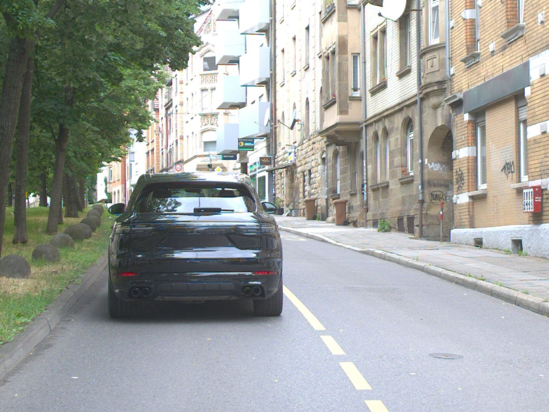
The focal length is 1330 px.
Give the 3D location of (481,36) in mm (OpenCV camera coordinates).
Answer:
(4892, -3983, 31452)

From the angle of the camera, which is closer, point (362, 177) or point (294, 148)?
point (362, 177)

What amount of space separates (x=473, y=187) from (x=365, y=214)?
14825 millimetres

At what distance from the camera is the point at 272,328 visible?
14384mm

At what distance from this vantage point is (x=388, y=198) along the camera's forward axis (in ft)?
141

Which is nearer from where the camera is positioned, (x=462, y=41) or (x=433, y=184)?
(x=462, y=41)

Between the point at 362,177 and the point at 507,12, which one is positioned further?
the point at 362,177

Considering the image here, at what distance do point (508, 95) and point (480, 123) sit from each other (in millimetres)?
2765

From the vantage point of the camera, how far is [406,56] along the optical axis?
131 ft

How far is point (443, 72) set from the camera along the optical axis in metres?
34.3

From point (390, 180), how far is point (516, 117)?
15.2 metres

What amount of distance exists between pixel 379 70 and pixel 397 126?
3490 millimetres

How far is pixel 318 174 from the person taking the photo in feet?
195

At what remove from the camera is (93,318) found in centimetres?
1540

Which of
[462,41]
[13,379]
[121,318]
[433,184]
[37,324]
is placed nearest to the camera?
[13,379]

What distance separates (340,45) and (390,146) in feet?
17.6

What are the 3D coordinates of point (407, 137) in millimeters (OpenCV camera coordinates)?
(4002, -2040, 40051)

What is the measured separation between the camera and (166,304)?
45.9 feet

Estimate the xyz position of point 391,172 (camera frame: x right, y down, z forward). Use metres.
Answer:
(3.84, -1.10, 43.64)

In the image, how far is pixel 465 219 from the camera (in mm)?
35905

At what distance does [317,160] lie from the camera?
59.5m

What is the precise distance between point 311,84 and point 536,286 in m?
43.4

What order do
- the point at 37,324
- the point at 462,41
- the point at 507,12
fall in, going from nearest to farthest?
the point at 37,324
the point at 507,12
the point at 462,41
